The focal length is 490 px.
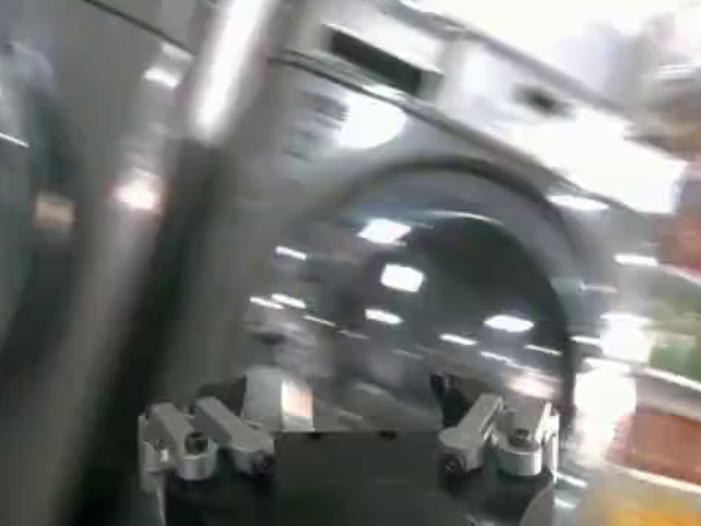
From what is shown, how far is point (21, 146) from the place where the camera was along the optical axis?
45.4cm

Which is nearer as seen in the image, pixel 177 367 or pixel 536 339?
pixel 177 367

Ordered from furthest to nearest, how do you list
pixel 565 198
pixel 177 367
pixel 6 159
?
pixel 565 198, pixel 177 367, pixel 6 159

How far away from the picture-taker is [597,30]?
0.767 m

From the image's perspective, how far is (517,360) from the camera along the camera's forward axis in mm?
732

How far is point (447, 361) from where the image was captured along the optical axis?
689 millimetres

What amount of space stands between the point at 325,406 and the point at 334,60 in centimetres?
42.9

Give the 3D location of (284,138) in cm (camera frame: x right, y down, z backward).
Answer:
(-8.0, -14.7, -58.5)

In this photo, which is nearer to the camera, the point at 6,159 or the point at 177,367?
the point at 6,159

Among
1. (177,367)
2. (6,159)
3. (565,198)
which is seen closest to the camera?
(6,159)

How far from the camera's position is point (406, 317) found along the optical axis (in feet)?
2.167

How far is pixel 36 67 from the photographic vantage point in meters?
0.478

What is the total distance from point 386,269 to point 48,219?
1.294 ft

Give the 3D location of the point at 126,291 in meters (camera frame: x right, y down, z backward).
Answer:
(-0.259, 0.033, -0.553)

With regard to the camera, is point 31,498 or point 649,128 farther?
point 649,128

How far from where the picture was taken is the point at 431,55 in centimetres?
64.2

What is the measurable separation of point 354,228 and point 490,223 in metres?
0.203

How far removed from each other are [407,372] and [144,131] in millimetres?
443

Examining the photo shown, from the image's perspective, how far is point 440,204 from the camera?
66.5cm

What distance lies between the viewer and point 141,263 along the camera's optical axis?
559 mm

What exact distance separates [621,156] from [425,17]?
1.279 ft

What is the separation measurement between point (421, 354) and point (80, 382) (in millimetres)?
425

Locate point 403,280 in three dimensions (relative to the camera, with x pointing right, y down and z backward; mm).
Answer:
(68, 23, -657)
